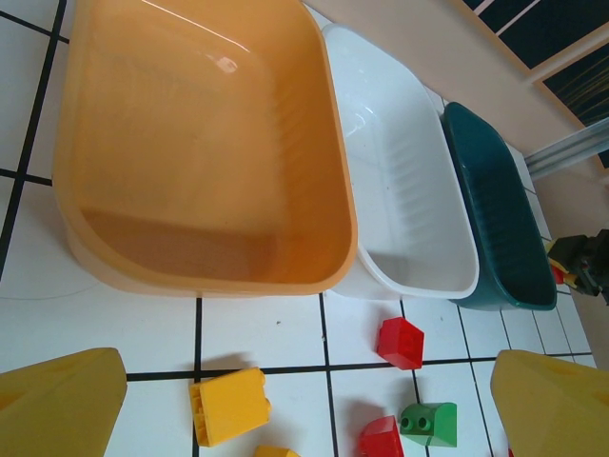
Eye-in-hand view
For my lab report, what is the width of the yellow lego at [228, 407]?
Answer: Around 1.6 inches across.
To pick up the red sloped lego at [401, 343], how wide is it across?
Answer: Maybe 1.6 inches.
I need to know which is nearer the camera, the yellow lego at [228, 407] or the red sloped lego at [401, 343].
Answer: The closer one is the yellow lego.
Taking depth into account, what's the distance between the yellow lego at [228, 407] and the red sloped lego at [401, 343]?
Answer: 6.0 inches or so.
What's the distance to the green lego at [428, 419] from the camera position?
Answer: Maybe 11.0 inches.
